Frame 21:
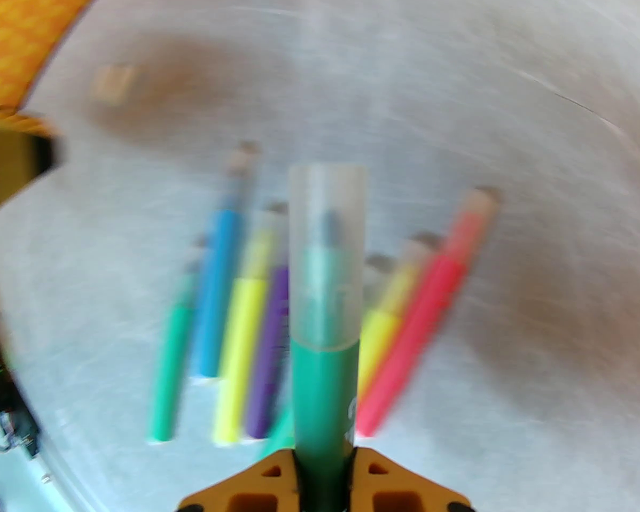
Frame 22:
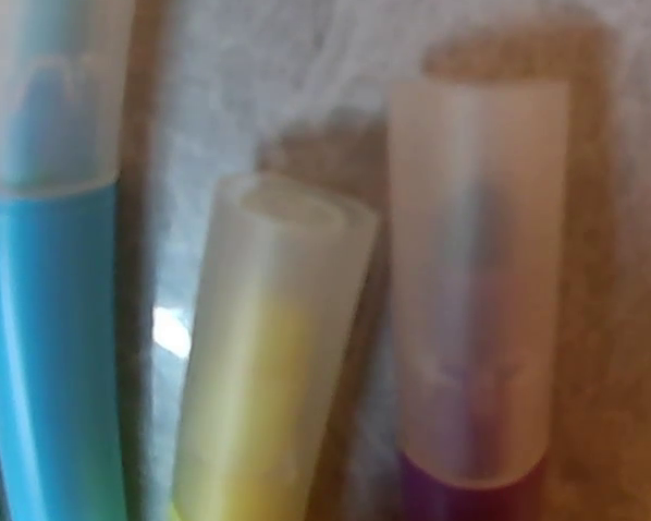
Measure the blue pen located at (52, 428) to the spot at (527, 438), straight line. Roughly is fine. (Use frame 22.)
The distance is about 5 centimeters.
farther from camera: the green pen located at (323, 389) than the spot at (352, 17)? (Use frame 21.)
no
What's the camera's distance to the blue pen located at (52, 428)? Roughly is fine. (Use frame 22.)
7 centimeters from the camera.
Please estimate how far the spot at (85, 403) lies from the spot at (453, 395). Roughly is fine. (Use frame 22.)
roughly 4 centimeters
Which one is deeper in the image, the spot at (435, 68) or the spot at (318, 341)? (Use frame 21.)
I'd go with the spot at (435, 68).
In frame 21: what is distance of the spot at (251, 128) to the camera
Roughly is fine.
Estimated at 21 centimeters.
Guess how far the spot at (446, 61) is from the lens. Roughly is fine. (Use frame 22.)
About 7 centimeters.
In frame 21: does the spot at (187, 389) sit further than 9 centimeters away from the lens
yes
